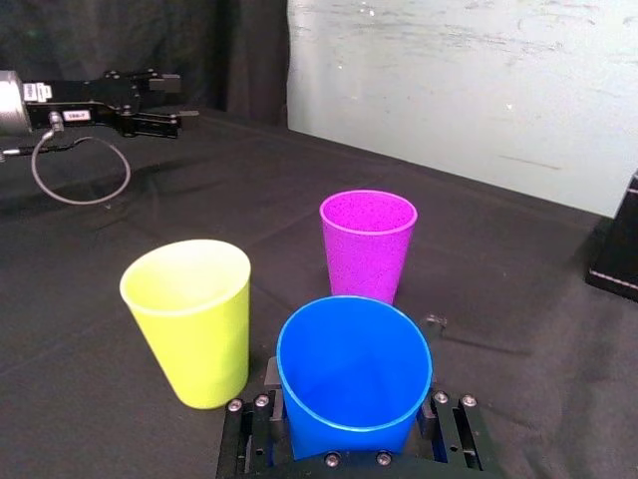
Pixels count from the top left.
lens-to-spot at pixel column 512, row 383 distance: 24 cm
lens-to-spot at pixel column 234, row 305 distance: 19 cm
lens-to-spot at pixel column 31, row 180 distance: 51 cm
